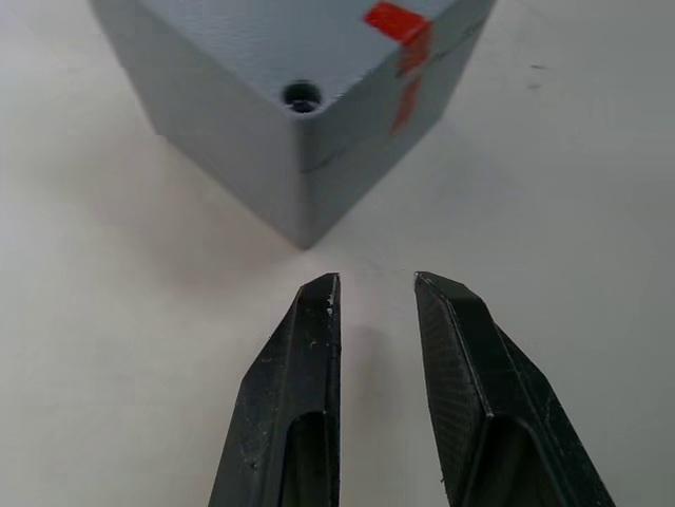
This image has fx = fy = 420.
Q1. how far away is the point at (342,256) from the camera in this shot
(in cm)
A1. The distance from the camera to the point at (342,256) is 12.2 cm.

Q2. What's the distance to the point at (134,221) from the camera position, in cm?
A2. Along the camera's viewing axis, the point at (134,221) is 12.0 cm out.

Q3. Distance of the point at (360,73) from the lens, in cm?
A3. The range from the camera to the point at (360,73) is 8.0 cm.

